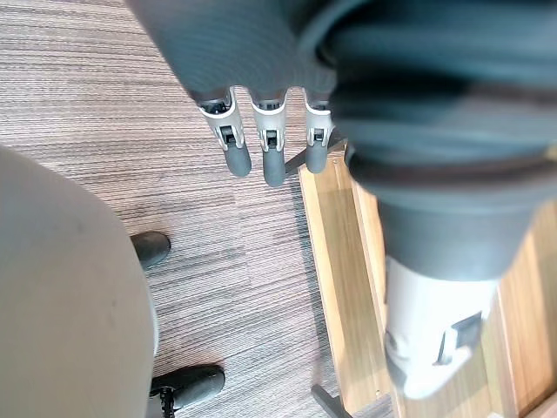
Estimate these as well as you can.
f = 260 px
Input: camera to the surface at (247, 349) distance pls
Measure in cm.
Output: About 57.5 centimetres from the camera.
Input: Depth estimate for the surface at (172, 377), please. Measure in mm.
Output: Approximately 508 millimetres.
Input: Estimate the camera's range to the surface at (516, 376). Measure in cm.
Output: About 24.5 centimetres.
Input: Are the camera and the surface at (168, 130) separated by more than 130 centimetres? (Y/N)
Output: N
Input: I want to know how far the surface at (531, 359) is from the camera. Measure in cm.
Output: The depth is 23.6 centimetres.
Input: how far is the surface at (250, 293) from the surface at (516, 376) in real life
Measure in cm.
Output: Somewhere around 45.2 centimetres.
